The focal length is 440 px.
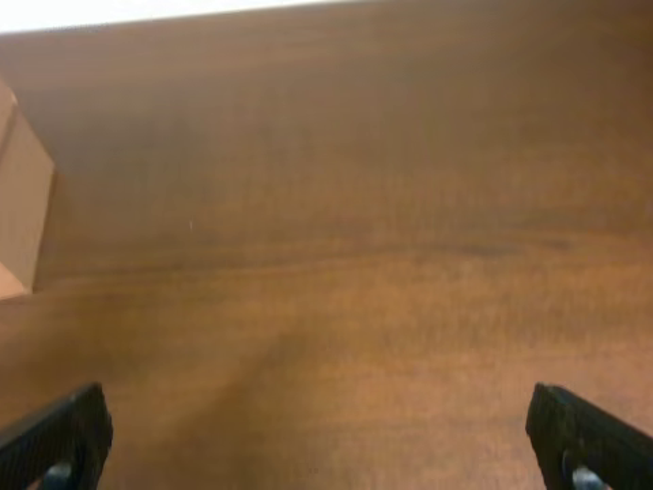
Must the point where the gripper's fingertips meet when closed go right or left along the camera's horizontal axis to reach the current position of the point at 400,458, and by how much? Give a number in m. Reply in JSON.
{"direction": "right", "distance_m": 0.037}

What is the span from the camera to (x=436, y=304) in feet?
0.873

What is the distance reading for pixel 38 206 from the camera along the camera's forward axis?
31.8 centimetres

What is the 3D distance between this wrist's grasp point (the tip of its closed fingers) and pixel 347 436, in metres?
0.139

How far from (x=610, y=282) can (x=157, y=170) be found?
0.336 m

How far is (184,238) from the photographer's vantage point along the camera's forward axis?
30.9 centimetres

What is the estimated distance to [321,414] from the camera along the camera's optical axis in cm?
22.7

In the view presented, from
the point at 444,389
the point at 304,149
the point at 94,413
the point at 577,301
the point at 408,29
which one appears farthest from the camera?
the point at 408,29

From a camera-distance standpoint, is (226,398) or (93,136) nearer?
(226,398)

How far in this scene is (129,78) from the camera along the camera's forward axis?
46.0cm

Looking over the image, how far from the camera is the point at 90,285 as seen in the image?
0.286 metres

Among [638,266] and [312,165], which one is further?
[312,165]

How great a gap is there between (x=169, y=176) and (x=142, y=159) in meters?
0.036

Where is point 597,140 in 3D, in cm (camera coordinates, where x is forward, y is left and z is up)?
(35.9, -22.2, 8.5)

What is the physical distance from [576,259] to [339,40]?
1.152ft

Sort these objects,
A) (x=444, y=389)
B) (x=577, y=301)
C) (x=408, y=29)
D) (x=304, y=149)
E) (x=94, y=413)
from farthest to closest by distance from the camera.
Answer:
(x=408, y=29)
(x=304, y=149)
(x=577, y=301)
(x=444, y=389)
(x=94, y=413)

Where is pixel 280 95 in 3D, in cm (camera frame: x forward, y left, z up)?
(42.4, 4.4, 14.3)

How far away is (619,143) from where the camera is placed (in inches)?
13.99

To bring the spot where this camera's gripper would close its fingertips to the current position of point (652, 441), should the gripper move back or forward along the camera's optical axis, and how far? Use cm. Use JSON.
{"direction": "back", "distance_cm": 2.6}

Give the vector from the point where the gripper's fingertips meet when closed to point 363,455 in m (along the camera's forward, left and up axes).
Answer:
(0.118, -0.019, -0.067)

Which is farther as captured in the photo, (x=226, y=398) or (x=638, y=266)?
(x=638, y=266)

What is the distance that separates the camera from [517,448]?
8.36 inches

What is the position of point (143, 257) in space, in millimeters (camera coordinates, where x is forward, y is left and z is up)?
(299, 125, -9)

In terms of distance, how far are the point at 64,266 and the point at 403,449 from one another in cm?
24.6

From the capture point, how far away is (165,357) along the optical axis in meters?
0.251

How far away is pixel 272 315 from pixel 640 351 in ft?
0.676

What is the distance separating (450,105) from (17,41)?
1.724ft
